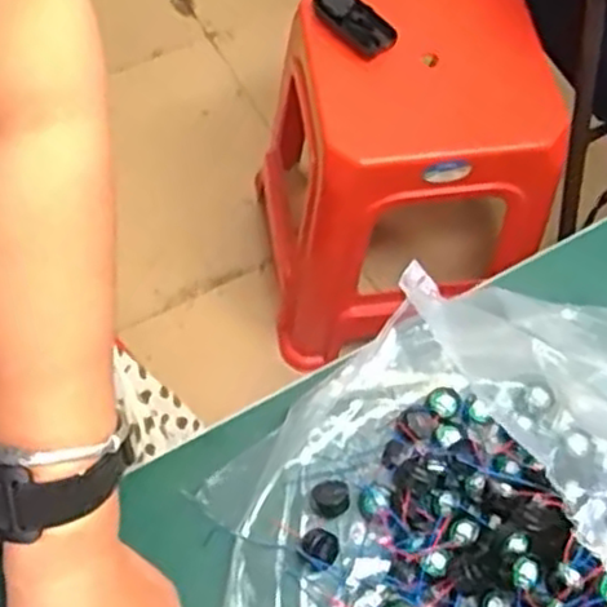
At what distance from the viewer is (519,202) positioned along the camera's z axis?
1.007m

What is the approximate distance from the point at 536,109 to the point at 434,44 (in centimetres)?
14.8

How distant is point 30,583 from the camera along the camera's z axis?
1.199 feet

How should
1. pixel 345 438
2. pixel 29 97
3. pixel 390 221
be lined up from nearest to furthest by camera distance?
pixel 29 97 → pixel 345 438 → pixel 390 221

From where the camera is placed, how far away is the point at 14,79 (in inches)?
10.40

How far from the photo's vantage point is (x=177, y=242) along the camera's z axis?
1.445 metres

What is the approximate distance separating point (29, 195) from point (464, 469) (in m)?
0.293

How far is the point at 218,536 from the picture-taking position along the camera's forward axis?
0.465 meters

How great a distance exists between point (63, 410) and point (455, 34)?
827 millimetres

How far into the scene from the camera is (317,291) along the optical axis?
1186 millimetres

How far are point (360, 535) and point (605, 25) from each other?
73.8cm

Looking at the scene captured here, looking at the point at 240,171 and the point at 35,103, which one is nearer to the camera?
the point at 35,103

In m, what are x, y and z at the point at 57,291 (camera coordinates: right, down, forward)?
(-0.094, -0.005, 0.317)

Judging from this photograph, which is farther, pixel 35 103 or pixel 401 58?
pixel 401 58

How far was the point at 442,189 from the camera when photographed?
0.979m

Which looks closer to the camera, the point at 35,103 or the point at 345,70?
the point at 35,103

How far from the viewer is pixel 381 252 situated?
1392 mm

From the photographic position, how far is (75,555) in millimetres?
370

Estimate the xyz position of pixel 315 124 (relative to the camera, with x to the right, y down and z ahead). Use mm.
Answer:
(15, -214, 980)

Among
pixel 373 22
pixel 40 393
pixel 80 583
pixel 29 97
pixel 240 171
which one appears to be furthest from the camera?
pixel 240 171

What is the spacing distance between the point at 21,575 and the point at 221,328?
0.976 metres

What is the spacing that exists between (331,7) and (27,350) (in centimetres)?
78.5

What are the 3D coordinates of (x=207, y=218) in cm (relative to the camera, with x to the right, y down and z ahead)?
(-17.1, -15.1, 146.4)
